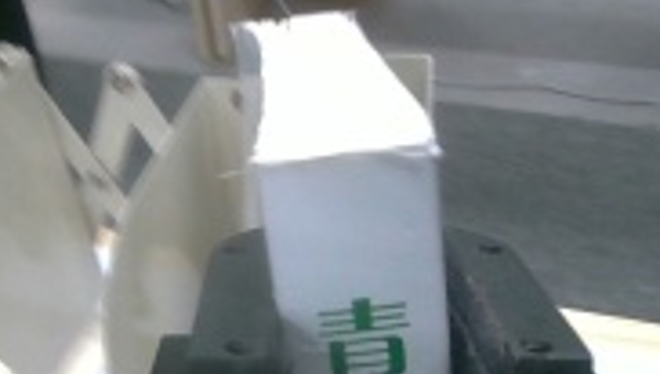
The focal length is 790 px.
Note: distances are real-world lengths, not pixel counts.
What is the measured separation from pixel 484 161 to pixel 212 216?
1278 millimetres

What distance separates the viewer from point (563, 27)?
1.87m

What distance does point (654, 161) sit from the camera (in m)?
1.50

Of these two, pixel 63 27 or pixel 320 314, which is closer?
pixel 320 314

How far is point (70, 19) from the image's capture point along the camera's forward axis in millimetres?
2004

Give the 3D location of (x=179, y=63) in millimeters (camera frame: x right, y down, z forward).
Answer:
(-349, -282, 1825)

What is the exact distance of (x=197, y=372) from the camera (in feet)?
0.25

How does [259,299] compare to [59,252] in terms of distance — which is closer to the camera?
[259,299]

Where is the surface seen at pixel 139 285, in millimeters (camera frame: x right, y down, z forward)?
(-59, 30, 239)

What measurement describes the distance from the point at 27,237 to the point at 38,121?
4.7cm

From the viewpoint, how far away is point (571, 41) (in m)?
1.83

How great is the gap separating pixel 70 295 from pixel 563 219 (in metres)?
1.17

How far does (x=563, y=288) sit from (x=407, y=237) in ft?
4.14

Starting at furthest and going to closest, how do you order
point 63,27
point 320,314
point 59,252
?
1. point 63,27
2. point 59,252
3. point 320,314

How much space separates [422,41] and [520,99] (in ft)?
0.98

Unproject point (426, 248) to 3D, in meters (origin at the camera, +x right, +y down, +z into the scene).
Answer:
(0.010, 0.007, 0.084)

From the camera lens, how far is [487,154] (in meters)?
1.54

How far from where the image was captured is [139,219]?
0.24m

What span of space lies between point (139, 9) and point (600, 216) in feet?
4.07

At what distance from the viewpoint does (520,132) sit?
158.8 cm

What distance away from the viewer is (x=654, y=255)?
1.33 metres

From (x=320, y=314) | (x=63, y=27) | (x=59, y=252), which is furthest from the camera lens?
(x=63, y=27)
